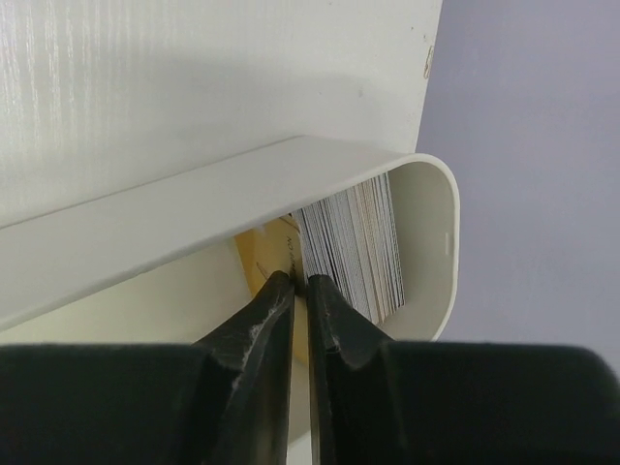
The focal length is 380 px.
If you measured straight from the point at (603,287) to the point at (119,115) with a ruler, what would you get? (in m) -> 0.285
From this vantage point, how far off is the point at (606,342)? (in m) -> 0.232
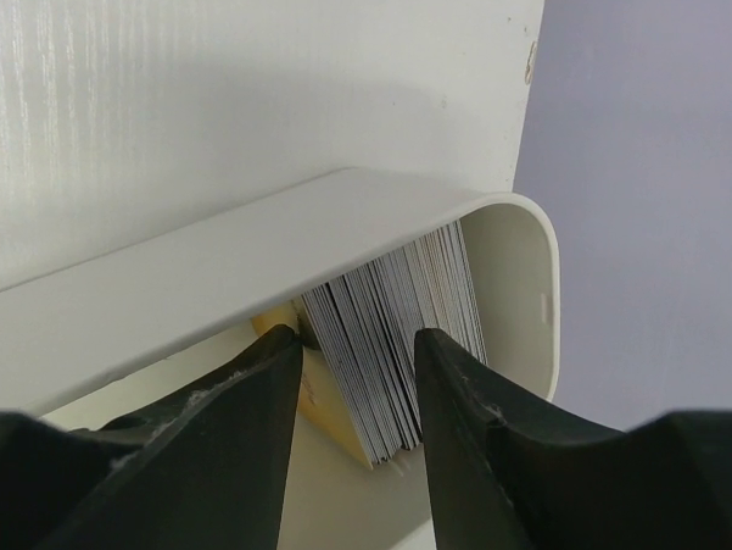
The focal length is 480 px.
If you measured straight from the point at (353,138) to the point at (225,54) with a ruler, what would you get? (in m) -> 0.064
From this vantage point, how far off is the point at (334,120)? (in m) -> 0.205
